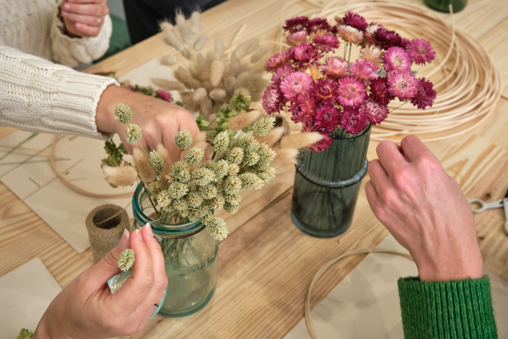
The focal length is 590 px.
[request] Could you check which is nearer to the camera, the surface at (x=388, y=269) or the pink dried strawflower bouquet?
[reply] the pink dried strawflower bouquet
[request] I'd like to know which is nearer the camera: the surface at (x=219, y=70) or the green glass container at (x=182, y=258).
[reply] the green glass container at (x=182, y=258)
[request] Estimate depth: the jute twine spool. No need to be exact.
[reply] 757 millimetres
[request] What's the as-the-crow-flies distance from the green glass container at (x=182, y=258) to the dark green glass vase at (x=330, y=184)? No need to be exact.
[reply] 216 millimetres
